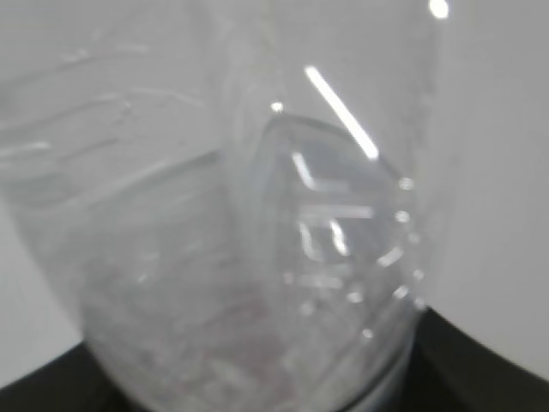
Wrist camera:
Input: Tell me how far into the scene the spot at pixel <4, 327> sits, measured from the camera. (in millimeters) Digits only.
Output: 188
